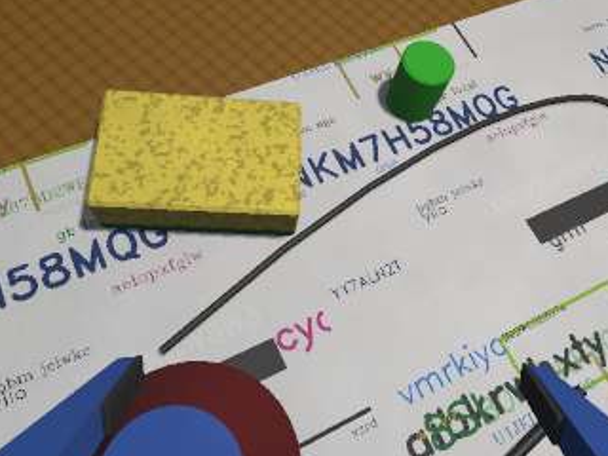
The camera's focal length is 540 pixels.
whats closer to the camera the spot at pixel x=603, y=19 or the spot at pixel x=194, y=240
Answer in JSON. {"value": "spot at pixel x=194, y=240"}
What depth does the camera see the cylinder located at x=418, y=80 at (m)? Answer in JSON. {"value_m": 0.299}
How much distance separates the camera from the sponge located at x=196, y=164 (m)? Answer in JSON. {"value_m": 0.275}
